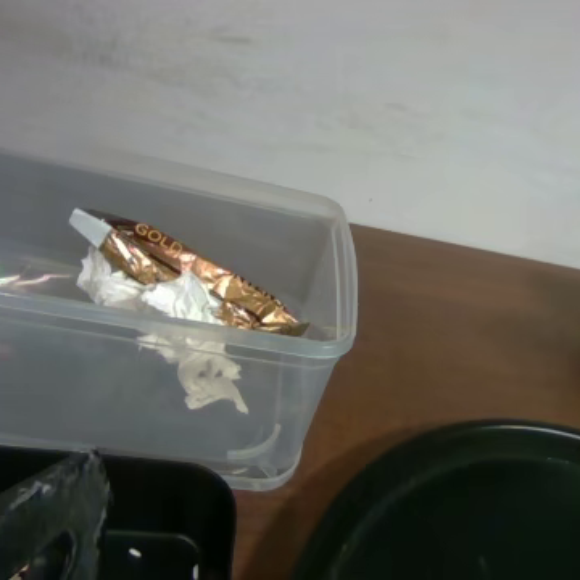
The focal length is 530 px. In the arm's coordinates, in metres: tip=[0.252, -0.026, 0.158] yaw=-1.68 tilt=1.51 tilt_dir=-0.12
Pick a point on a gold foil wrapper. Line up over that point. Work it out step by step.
Gold foil wrapper: pixel (149, 255)
Spot straight below the gripper: below the image
Offset right in the image ≈ -0.121 m
Offset up in the image ≈ 0.250 m
Image right, in the arm's axes = (cos(yaw), sin(yaw)) = (cos(-1.68), sin(-1.68)) = (-0.109, -0.994)
Image up, in the arm's axes = (-sin(yaw), cos(yaw)) = (0.994, -0.109)
Move = offset right × image right + offset up × image up = -0.121 × (-0.109, -0.994) + 0.250 × (0.994, -0.109) = (0.262, 0.093) m
New position = tip + move = (0.252, -0.026) + (0.262, 0.093) = (0.514, 0.067) m
Distance to move = √(0.262² + 0.093²) = 0.278 m
Already lined up (within 0.02 m)? 0.278 ≥ 0.02, so no
